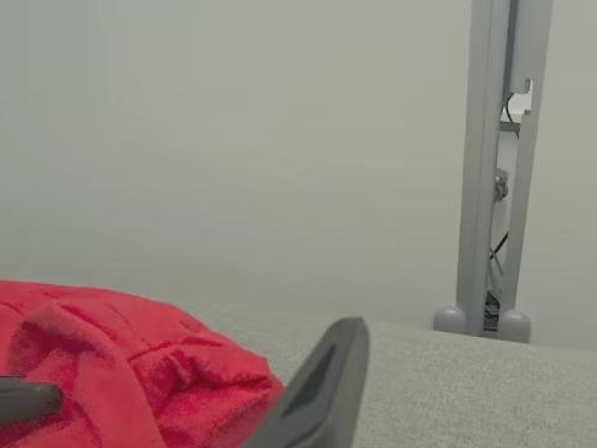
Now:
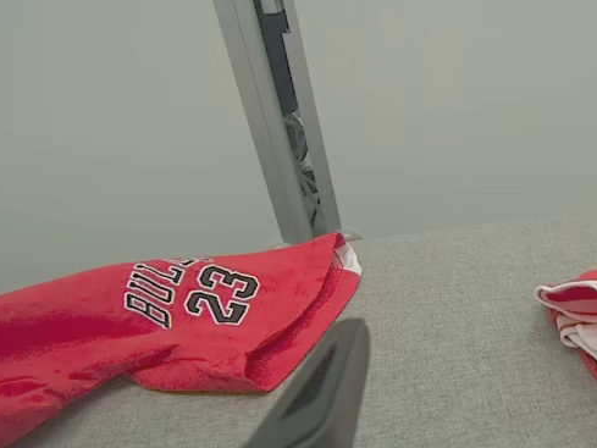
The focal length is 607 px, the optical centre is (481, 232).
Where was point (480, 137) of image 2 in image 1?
out of view
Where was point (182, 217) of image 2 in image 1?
[368, 254]
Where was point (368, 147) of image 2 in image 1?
[563, 234]
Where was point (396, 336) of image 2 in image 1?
out of view
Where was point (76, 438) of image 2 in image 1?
out of view
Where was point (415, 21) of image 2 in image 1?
out of view
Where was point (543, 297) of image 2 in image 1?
out of view
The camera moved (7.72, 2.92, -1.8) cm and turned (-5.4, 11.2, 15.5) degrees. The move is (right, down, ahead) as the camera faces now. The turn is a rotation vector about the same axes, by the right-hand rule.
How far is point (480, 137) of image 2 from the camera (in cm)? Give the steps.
Match in image 1: out of view, so can't triangulate
Estimated depth ≈ 69.8 cm
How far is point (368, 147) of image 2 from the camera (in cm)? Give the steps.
Match in image 1: (563, 234)
Lens distortion: small
With the camera's turn undone = (563, 234) rotated by (5.4, -11.2, -15.5) degrees = (435, 171)
Parallax in x = 435 - 368 = 67 px
Pixels from centre = 435 - 481 = -46 px
Depth = (focal length × move right - pixels from centre × move ahead) / parallax = (607 × 7.72 - (-46) × (-1.8)) / 67 = (4686.04 - 82.8) / 67 = 4603.24 / 67 = 68.7 cm
